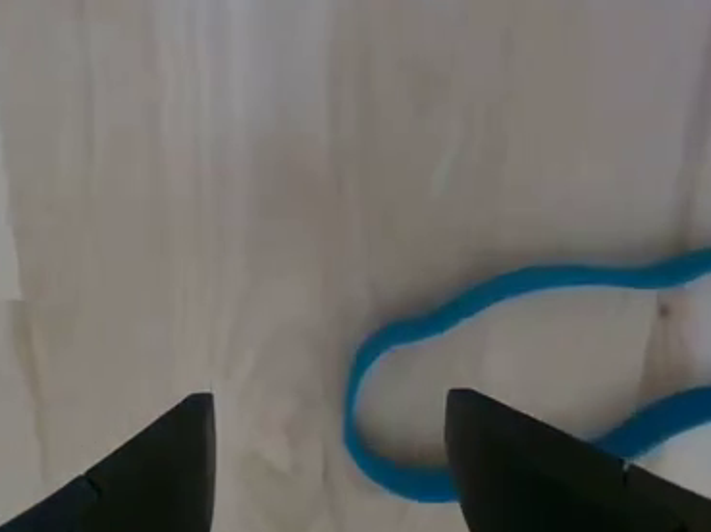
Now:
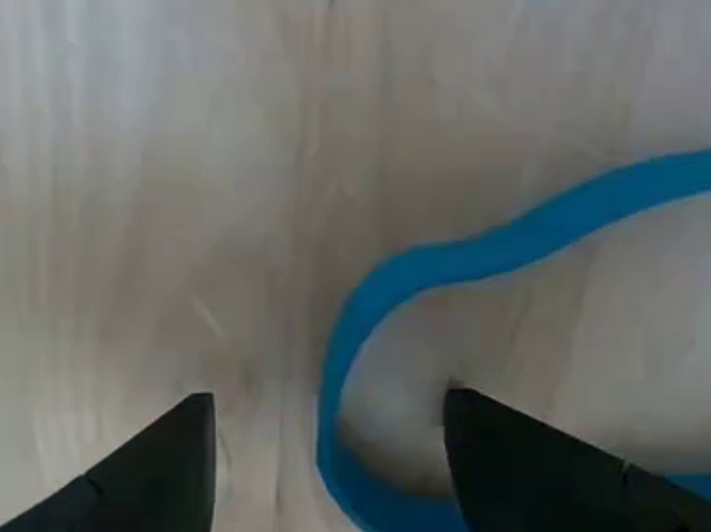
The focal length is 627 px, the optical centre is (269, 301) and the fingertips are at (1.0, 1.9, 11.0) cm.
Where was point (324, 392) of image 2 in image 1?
[345, 406]
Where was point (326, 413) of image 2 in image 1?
[347, 417]
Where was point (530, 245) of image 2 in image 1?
[452, 317]
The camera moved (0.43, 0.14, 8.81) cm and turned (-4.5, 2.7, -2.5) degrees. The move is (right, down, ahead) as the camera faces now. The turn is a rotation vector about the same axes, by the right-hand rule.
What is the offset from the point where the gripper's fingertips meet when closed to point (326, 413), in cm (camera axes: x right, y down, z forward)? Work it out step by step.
In image 1: (347, 417)
Lens distortion: small
With the camera's turn undone = (347, 417) rotated by (4.5, -2.7, 2.5) degrees = (312, 369)
Shift in y = 369 - 413 = -44 px
Pixels from centre = 369 - 301 = 68 px
Depth = (focal length * move down - pixels from centre * move ahead) / shift = (627 * 0.14 - 68 * 8.81) / (-44) = (87.78 - 599.08) / (-44) = -511.3 / (-44) = 11.6 cm
Right of the camera = (x - centre x) * depth / focal length = (326 - 269) * 11.6 / 627 = 1.1 cm
Down from the camera = (y - centre y) * depth / focal length = (413 - 301) * 11.6 / 627 = 2.1 cm
From the fingertips = (right, down, depth) - fingertips = (1.1, 2.1, 11.6) - (1.0, 1.9, 11.0) = (0.1, 0.2, 0.6) cm
Would the fingertips close on that exact spot? maybe
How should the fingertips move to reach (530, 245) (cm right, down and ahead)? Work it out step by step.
In image 1: (452, 317)
Lens distortion: small
With the camera's turn undone = (452, 317) rotated by (4.5, -2.7, 2.5) degrees = (421, 275)
Shift in x = 421 - 530 = -109 px
Pixels from centre = 421 - 269 = 152 px
Depth = (focal length * move right - pixels from centre * move ahead) / shift = (627 * 0.43 - 152 * 8.81) / (-109) = (269.61 - 1339.12) / (-109) = -1069.51 / (-109) = 9.8 cm
Right of the camera = (x - centre x) * depth / focal length = (530 - 269) * 9.8 / 627 = 4.1 cm
Down from the camera = (y - centre y) * depth / focal length = (245 - 301) * 9.8 / 627 = -0.9 cm
From the fingertips = (right, down, depth) - fingertips = (4.1, -0.9, 9.8) - (1.0, 1.9, 11.0) = (3.1, -2.8, -1.2) cm
Would the fingertips close on that exact spot? no
